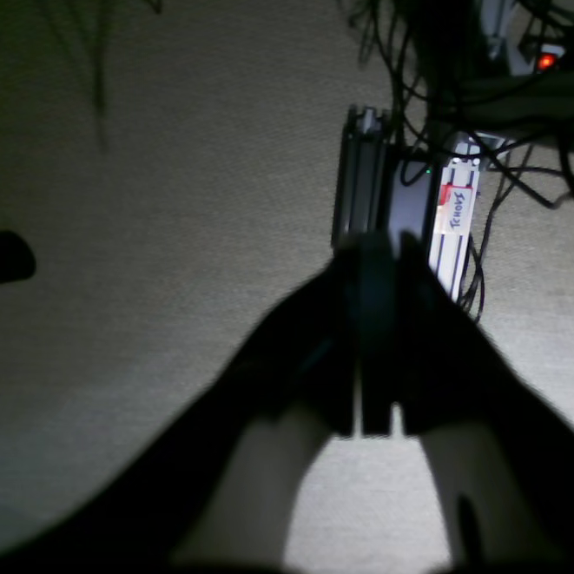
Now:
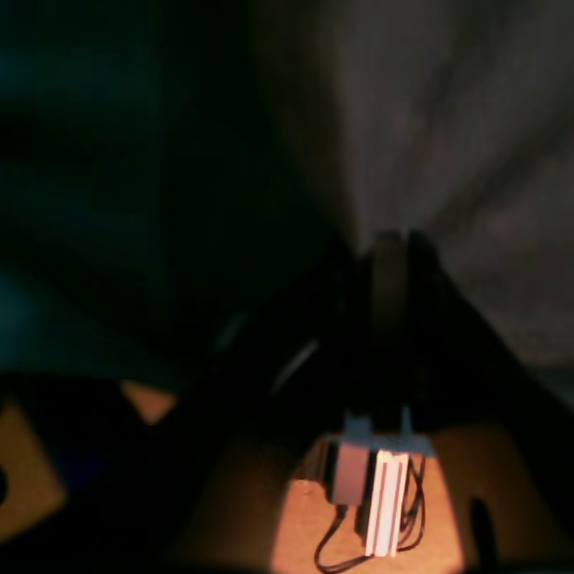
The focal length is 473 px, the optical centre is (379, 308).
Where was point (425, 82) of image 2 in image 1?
out of view
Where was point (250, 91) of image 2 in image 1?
out of view
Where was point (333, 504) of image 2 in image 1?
hidden
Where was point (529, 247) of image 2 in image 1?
out of view
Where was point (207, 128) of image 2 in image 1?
out of view
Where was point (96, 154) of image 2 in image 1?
out of view
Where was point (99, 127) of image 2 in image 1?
out of view
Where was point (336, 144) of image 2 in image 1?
out of view
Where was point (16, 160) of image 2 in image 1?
out of view
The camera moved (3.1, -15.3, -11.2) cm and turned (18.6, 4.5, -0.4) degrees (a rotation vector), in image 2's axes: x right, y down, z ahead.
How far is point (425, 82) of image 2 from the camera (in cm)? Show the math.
In image 1: out of view, so can't triangulate
Depth ≈ 14.0 cm
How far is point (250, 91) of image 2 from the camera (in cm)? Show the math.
In image 1: out of view, so can't triangulate
Depth ≈ 13.2 cm
